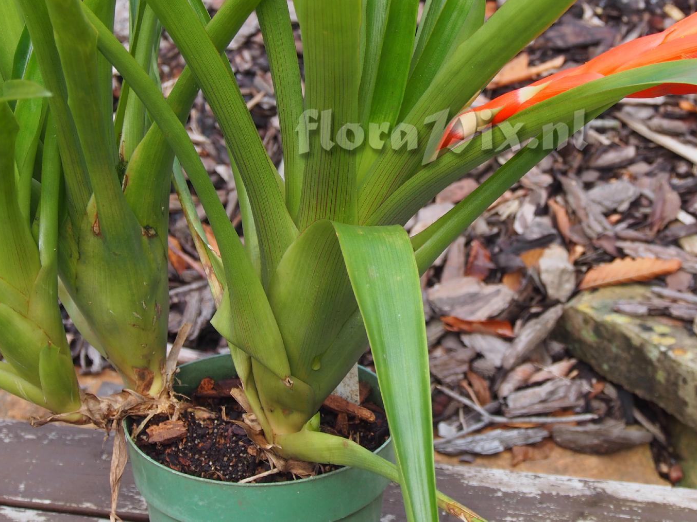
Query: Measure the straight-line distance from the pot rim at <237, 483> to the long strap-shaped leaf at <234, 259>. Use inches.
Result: roughly 5.6 in
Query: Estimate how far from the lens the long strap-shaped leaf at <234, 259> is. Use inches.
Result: 27.3 in from the camera.
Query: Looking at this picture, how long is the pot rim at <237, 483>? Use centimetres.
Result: It measures roughly 14.9 cm.
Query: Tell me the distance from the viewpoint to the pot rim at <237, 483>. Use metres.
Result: Depth: 0.735 m.
